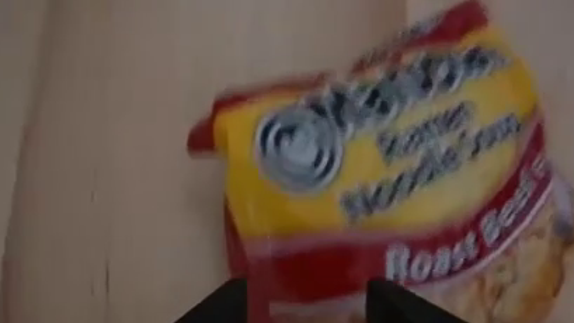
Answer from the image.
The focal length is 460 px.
- For alignment with the orange Maruchan packet at (396, 184), what lateral step should the arm take in cm?
- Roughly 2.2 cm to the right for the orange Maruchan packet at (396, 184).
- What is the remaining forward travel for the fingers to reach the orange Maruchan packet at (396, 184) in cm?
- 1.8 cm or so.
- In the gripper frame, what's the up/down move from the current aim to the orange Maruchan packet at (396, 184) in cm?
- Just 2.5 cm up.
